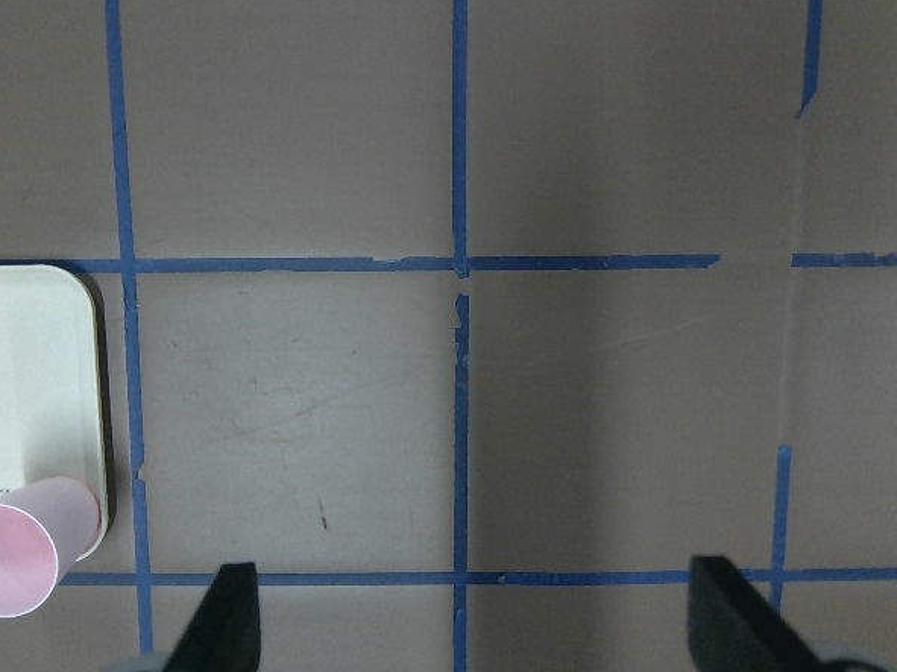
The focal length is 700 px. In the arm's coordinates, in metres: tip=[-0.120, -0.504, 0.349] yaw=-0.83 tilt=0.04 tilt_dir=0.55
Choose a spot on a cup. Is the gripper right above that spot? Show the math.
Cup: at (11, 546)
Going straight down, the gripper lands at: (433, 364)
Offset right in the picture ≈ -0.292 m
Offset up in the picture ≈ -0.113 m
Picture right, in the arm's axes = (cos(yaw), sin(yaw)) = (cos(-0.83), sin(-0.83)) = (0.675, -0.738)
Picture up, in the arm's axes = (-sin(yaw), cos(yaw)) = (0.738, 0.675)
Move = offset right · picture right + offset up · picture up = -0.292 · (0.675, -0.738) + (-0.113) · (0.738, 0.675) = (-0.280, 0.139) m
New position = tip + move = (-0.120, -0.504) + (-0.280, 0.139) = (-0.400, -0.365) m
Length of the move = √((-0.280)² + 0.139²) = 0.313 m
Lined up (within 0.02 m)? 0.313 ≥ 0.02, so no
